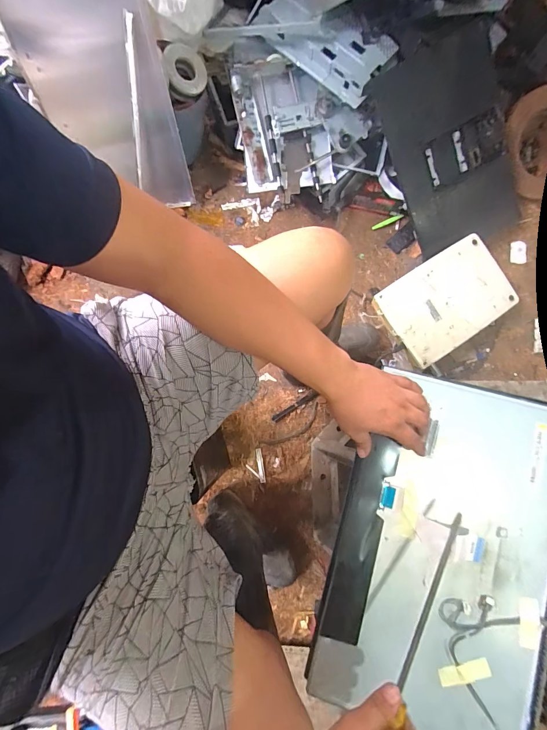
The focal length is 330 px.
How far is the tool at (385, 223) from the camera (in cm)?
90.2
